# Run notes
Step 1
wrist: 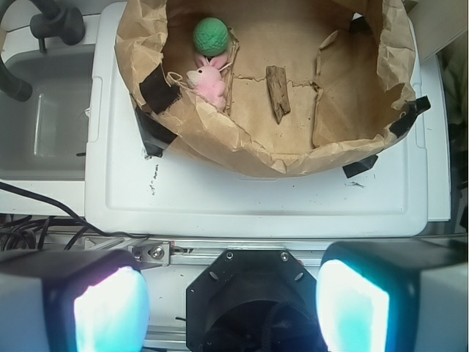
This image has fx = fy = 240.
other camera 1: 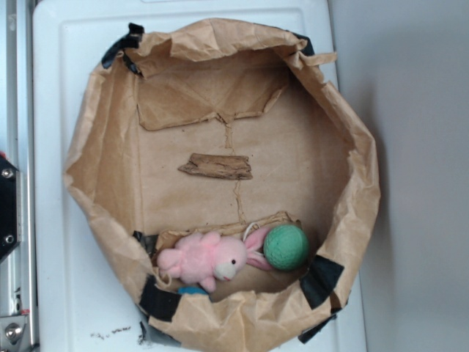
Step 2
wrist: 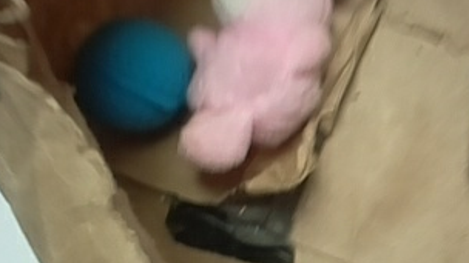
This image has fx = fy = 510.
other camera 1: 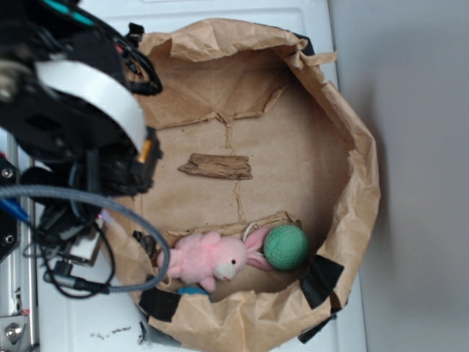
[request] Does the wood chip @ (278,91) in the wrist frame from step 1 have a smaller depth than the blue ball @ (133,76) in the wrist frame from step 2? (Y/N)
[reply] N.
